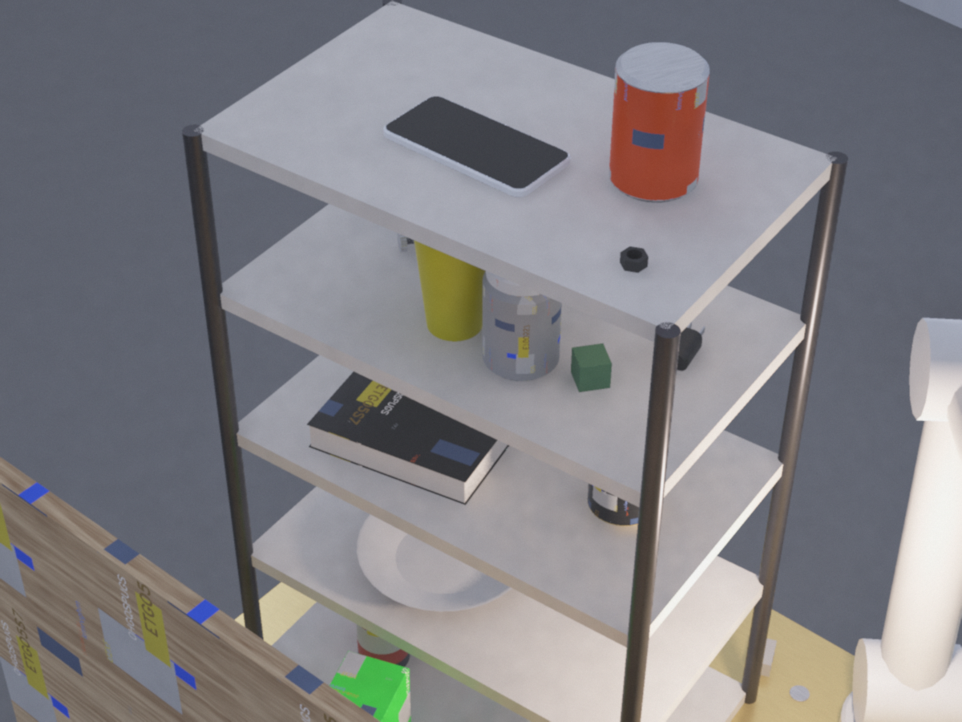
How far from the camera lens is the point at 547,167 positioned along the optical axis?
1419 millimetres

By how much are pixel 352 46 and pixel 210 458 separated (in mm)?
1819

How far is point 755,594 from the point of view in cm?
176.8

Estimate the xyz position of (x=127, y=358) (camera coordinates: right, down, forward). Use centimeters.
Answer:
(-72.6, -0.6, 352.2)

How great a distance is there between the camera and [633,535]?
1590mm

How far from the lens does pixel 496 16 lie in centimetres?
462.3

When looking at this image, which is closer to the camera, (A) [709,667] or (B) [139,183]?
(A) [709,667]

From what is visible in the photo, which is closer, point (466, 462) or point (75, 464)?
point (466, 462)

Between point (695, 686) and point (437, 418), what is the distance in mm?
473

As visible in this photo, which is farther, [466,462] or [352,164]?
[466,462]

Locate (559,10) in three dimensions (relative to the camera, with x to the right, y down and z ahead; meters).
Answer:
(0.212, -0.953, 4.652)

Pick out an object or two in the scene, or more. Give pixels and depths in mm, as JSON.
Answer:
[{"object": "coin", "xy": [799, 693], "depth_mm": 1908}, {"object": "can", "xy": [658, 121], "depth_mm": 1340}]

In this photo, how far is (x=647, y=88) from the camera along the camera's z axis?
4.349 ft

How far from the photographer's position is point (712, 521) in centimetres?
160.5

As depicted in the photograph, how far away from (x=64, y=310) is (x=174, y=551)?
77.6 centimetres

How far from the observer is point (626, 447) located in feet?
4.68

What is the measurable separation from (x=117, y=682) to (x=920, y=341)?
2.603ft

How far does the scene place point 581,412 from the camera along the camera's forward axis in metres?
1.46
